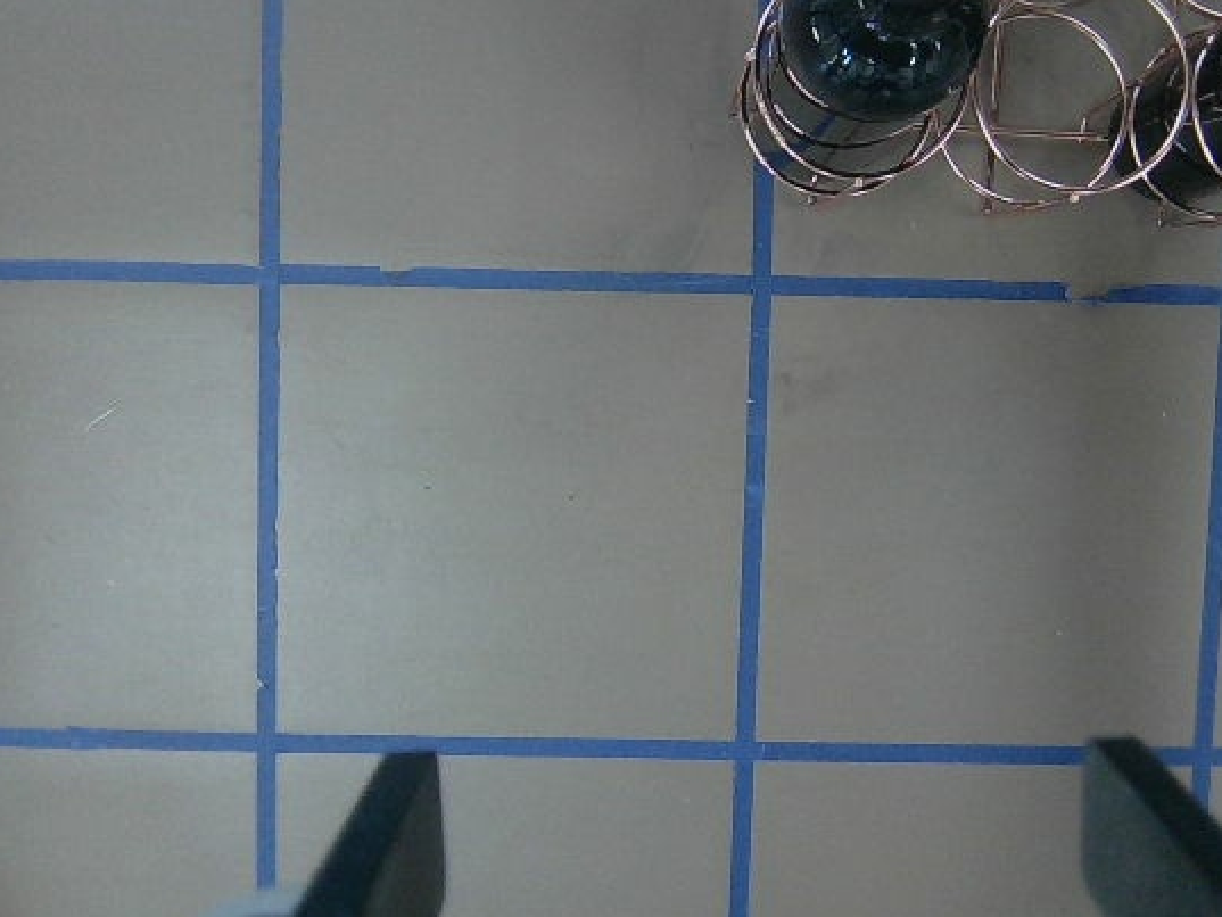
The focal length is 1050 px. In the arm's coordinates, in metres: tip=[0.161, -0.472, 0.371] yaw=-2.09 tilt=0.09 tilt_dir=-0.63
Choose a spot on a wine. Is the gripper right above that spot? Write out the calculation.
Wine: pixel (886, 3)
Spot straight below the gripper: (696, 488)
Offset right in the image ≈ 0.057 m
Offset up in the image ≈ 0.176 m
Image right, in the arm's axes = (cos(yaw), sin(yaw)) = (cos(-2.09), sin(-2.09)) = (-0.496, -0.868)
Image up, in the arm's axes = (-sin(yaw), cos(yaw)) = (0.868, -0.496)
Move = offset right × image right + offset up × image up = 0.057 × (-0.496, -0.868) + 0.176 × (0.868, -0.496) = (0.124, -0.137) m
New position = tip + move = (0.161, -0.472) + (0.124, -0.137) = (0.285, -0.609) m
Length of the move = √(0.124² + (-0.137)²) = 0.185 m
Lined up (within 0.02 m)? 0.185 ≥ 0.02, so no
